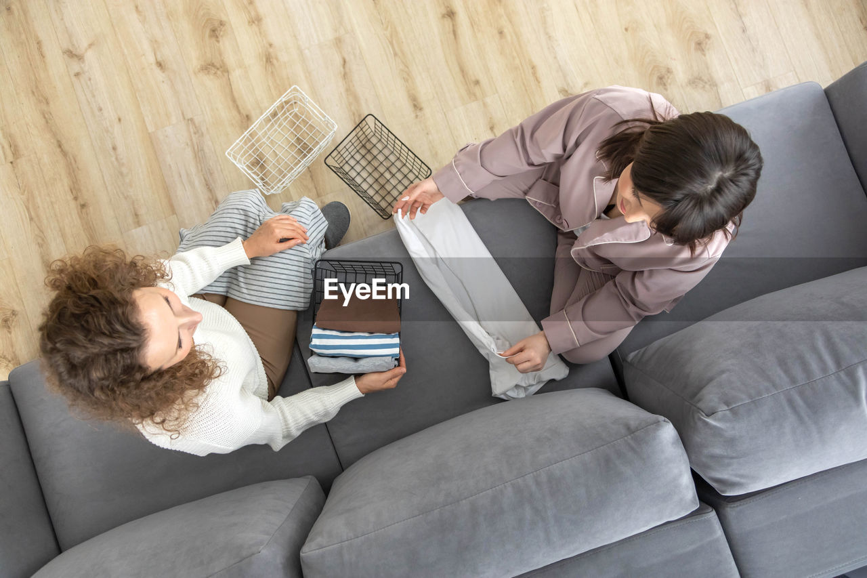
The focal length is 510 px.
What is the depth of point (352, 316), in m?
1.269
